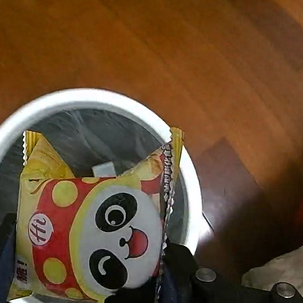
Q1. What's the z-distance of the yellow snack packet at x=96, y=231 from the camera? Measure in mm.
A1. around 86 mm

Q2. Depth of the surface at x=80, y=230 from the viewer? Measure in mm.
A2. around 86 mm

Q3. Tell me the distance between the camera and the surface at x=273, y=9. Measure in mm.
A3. around 596 mm

